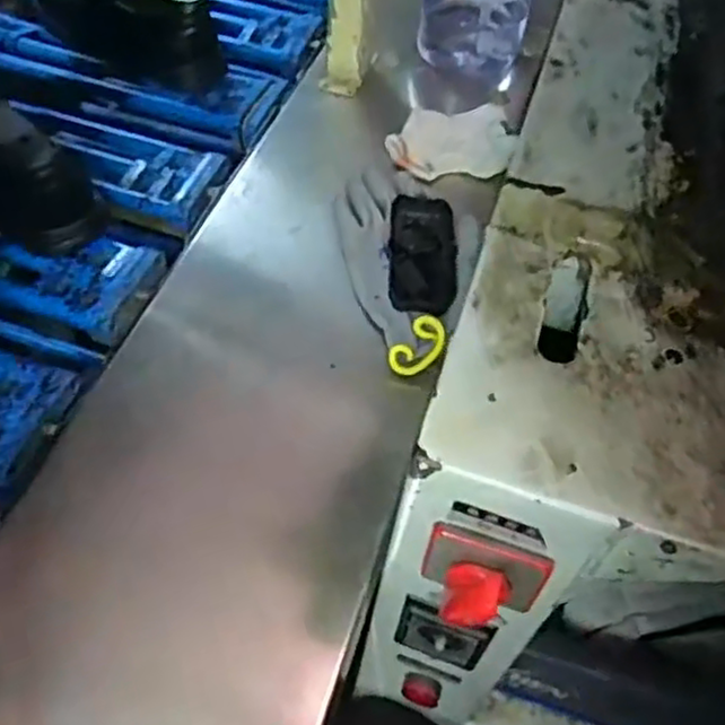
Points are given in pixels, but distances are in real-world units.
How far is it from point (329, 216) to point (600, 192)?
0.248 metres

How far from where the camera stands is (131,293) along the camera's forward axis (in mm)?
632

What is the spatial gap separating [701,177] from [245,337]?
13.12 inches

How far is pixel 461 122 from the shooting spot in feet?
2.404

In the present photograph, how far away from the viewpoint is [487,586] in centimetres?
38.5

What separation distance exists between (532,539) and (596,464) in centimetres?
4.8

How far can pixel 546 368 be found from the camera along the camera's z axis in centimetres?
38.5

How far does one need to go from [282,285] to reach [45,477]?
228 mm

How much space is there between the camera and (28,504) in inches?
19.08

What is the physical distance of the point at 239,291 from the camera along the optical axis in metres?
0.601

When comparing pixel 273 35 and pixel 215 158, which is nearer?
pixel 215 158

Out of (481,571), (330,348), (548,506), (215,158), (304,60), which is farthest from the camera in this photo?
(304,60)

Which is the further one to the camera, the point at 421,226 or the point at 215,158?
the point at 215,158

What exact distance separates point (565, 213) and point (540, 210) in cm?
1.5

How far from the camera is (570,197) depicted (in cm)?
46.9

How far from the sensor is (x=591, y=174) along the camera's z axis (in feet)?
1.577

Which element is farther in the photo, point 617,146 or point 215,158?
point 215,158

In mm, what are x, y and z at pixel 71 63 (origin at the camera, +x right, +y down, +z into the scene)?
(-326, -334, 819)

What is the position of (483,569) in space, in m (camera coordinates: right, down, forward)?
(0.060, 0.103, 0.389)

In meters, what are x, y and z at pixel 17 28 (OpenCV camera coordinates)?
(-0.406, -0.392, 0.854)

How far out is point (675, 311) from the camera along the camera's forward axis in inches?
16.43

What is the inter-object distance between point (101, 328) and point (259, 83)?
36.7 centimetres

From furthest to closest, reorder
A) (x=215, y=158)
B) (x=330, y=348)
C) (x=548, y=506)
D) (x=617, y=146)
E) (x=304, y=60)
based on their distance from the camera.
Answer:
1. (x=304, y=60)
2. (x=215, y=158)
3. (x=330, y=348)
4. (x=617, y=146)
5. (x=548, y=506)
